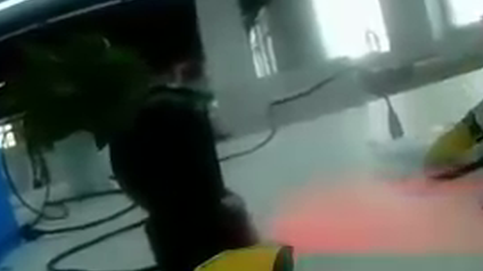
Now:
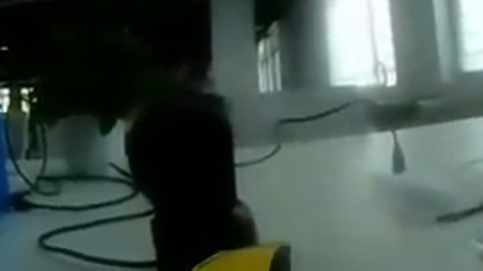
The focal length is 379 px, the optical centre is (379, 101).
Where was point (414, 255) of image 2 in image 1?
[414, 221]
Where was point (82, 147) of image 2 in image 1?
[83, 166]
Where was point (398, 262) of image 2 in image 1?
[398, 230]
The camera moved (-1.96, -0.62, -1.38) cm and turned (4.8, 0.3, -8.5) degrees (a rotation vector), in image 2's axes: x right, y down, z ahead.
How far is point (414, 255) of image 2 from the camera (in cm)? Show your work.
In image 1: (414, 221)
Lens distortion: too large to triangulate
Depth by eye ≈ 31.5 cm
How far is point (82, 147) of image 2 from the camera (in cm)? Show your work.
In image 1: (83, 166)
Lens distortion: too large to triangulate
Depth by eye ≈ 55.2 cm
